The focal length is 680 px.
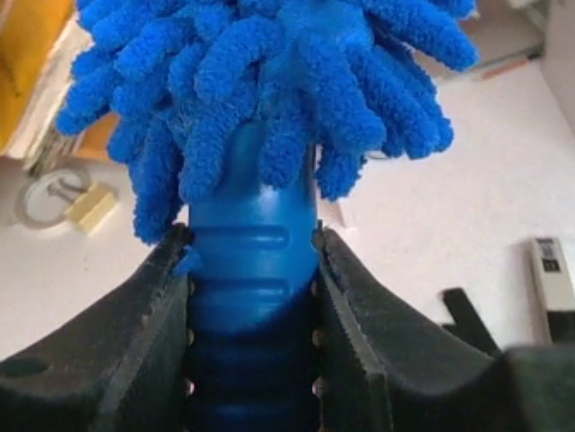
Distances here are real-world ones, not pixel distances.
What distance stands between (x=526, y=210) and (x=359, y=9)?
0.583 m

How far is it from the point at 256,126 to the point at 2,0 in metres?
0.697

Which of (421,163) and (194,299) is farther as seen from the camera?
(421,163)

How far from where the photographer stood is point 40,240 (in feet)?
2.469

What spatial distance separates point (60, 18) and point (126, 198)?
248mm

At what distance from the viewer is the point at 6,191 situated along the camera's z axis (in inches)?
31.88

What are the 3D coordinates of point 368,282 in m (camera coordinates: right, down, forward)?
(0.013, 0.010, 0.109)

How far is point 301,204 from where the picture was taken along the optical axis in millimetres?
119

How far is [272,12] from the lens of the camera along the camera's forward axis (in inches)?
4.26

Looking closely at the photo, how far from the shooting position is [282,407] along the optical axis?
0.115 m

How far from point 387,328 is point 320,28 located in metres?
0.049

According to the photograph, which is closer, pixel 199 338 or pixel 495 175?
pixel 199 338

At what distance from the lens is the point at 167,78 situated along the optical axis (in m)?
0.118

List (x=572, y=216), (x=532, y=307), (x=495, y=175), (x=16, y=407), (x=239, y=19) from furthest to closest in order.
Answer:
(x=495, y=175) → (x=572, y=216) → (x=532, y=307) → (x=239, y=19) → (x=16, y=407)

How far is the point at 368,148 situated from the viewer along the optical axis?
0.108 meters

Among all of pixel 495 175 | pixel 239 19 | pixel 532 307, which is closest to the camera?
pixel 239 19

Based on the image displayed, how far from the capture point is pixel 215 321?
116mm

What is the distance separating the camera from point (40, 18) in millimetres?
603

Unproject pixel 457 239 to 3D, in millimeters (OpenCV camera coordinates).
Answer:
(160, 21, 648)

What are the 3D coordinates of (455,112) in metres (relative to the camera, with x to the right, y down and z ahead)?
(0.183, -0.114, 0.736)

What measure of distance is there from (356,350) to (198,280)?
0.139 feet

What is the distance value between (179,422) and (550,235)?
584 mm

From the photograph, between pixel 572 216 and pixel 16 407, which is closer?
pixel 16 407
